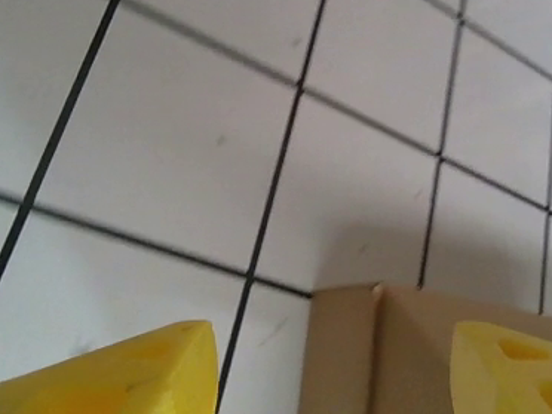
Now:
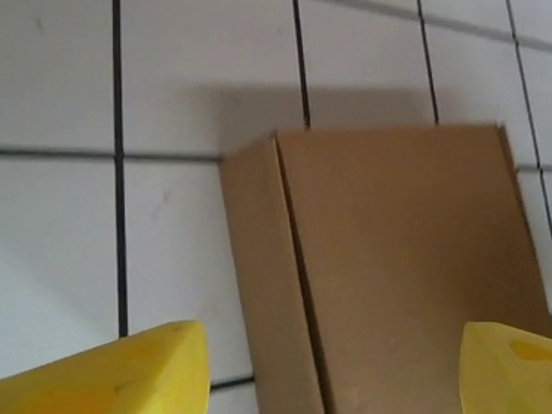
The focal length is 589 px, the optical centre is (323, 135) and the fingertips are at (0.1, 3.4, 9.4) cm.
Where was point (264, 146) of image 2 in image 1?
[370, 292]
